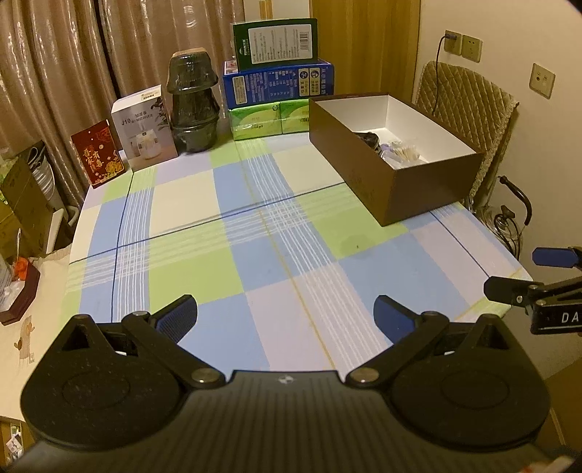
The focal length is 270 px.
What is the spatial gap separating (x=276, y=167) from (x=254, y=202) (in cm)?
12.6

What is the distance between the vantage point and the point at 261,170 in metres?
0.599

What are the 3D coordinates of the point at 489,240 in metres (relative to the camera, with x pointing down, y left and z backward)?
(0.015, -0.386, -0.411)

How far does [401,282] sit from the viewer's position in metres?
0.372

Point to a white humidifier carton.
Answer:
(144, 127)

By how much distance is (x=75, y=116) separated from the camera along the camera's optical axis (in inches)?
45.15

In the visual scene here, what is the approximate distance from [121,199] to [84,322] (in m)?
0.597

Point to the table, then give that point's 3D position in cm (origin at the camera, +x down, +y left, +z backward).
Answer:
(254, 233), at (0.1, 5.4, -46.7)

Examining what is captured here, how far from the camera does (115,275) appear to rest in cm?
41.0

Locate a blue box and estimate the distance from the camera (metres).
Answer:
(278, 84), 0.612 metres

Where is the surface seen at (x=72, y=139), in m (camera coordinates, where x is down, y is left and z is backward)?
(-0.225, 0.519, -0.482)

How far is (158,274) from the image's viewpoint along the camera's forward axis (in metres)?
0.412

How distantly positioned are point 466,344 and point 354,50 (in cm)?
101.9

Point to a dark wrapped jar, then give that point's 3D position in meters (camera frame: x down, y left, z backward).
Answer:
[193, 102], at (-0.316, 0.225, -0.578)

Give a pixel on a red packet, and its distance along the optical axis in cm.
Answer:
(98, 153), 54.8 cm

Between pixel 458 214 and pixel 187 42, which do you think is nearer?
pixel 458 214

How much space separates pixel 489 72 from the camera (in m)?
0.613

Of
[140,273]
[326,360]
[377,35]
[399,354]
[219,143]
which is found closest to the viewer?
[399,354]

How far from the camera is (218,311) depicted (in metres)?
0.361

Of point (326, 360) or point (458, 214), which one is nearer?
point (326, 360)

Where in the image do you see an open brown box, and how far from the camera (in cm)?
(400, 189), 40.2 cm

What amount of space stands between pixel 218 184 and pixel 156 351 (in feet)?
1.751

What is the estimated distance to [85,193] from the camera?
1.461 m
